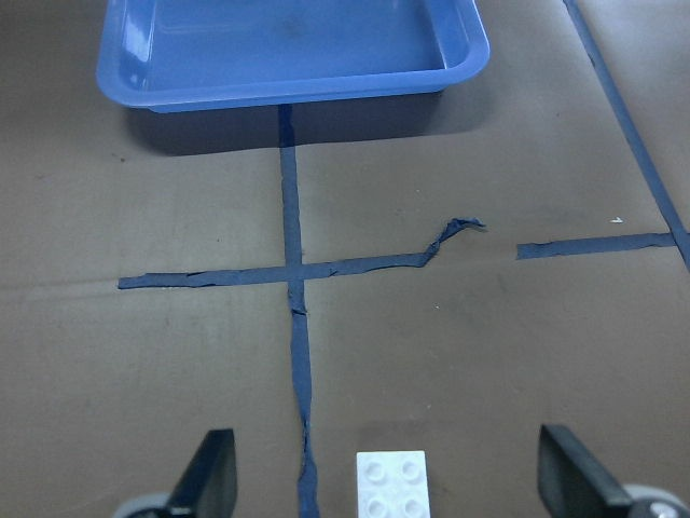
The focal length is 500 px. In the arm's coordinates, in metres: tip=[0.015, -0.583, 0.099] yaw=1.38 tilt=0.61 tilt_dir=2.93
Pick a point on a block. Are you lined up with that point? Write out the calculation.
Block: pixel (394, 489)
Spot straight below the gripper: (374, 470)
Gap right in the picture ≈ 0.009 m
Gap up in the picture ≈ -0.008 m
Picture right, in the arm's axes = (cos(yaw), sin(yaw)) = (cos(1.38), sin(1.38)) = (0.190, 0.982)
Picture up, in the arm's axes = (-sin(yaw), cos(yaw)) = (-0.982, 0.190)
Move = gap right × picture right + gap up × picture up = 0.009 × (0.190, 0.982) + (-0.008) × (-0.982, 0.190) = (0.010, 0.007) m
New position = tip + move = (0.015, -0.583) + (0.010, 0.007) = (0.025, -0.576) m
Distance to move = √(0.010² + 0.007²) = 0.012 m
Lined up (within 0.02 m)? 0.012 < 0.02, so yes
